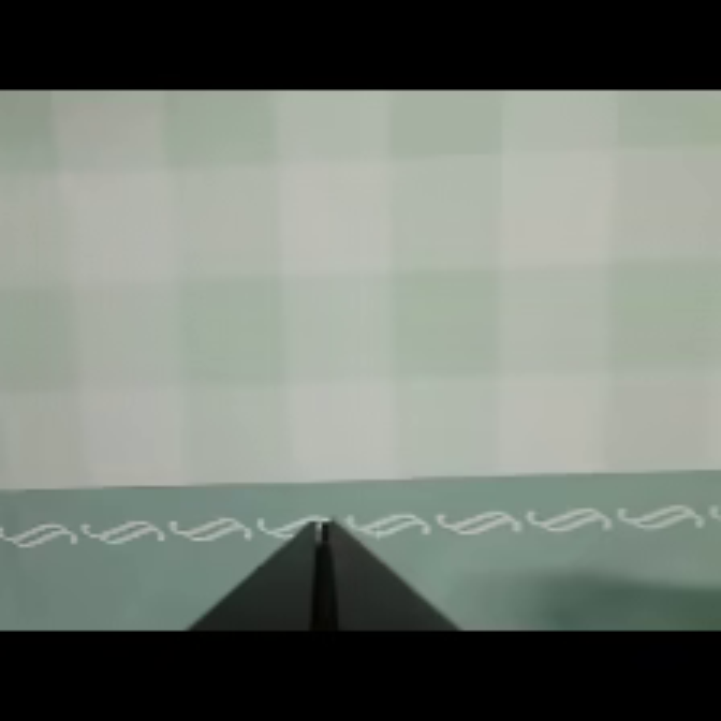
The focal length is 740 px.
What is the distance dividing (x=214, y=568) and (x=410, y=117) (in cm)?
19.5

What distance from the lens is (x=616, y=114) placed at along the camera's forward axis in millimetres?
274

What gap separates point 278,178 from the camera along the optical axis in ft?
0.922

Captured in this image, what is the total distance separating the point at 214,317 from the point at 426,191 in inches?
3.73

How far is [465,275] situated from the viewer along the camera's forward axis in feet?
0.935

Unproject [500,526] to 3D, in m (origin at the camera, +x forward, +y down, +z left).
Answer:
(0.301, 0.051, -0.076)

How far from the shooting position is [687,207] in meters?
0.278

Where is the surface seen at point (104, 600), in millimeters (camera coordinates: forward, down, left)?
(307, 83, 87)

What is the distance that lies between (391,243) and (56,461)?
16.1 cm

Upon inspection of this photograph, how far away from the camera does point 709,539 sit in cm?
30.0

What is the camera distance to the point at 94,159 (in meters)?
0.282

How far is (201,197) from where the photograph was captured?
0.928 ft

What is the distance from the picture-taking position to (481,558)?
0.995ft

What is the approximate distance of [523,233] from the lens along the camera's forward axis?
283mm

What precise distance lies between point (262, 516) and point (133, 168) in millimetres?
146

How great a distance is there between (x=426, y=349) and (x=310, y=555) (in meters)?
0.141

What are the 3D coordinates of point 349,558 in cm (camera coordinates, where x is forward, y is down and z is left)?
(16.6, 3.6, -0.8)

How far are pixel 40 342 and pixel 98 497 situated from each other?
0.219ft
